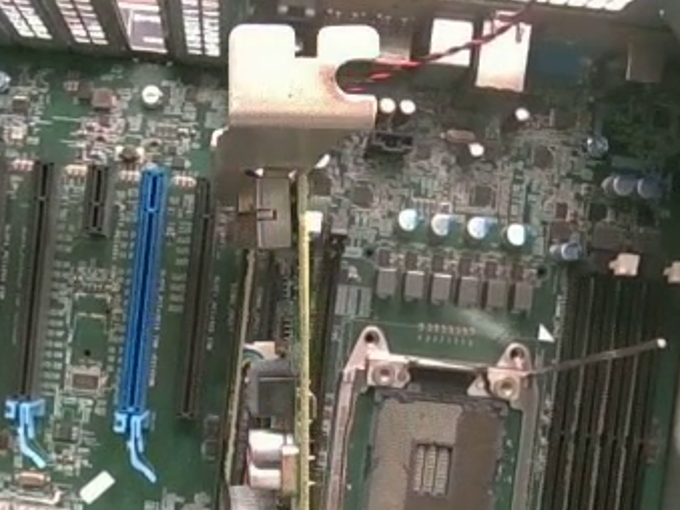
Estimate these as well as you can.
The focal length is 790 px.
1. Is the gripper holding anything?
No gripper fingers can be clearly made out in the picture, so nothing can be seen being held.
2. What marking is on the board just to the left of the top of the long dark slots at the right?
There is a small white triangle there.
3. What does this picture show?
It shows a close view of the inside of a computer, with a green motherboard that has expansion slots, a card standing upright, memory slots and an empty processor socket.
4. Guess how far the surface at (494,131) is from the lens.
Around 31.8 cm.
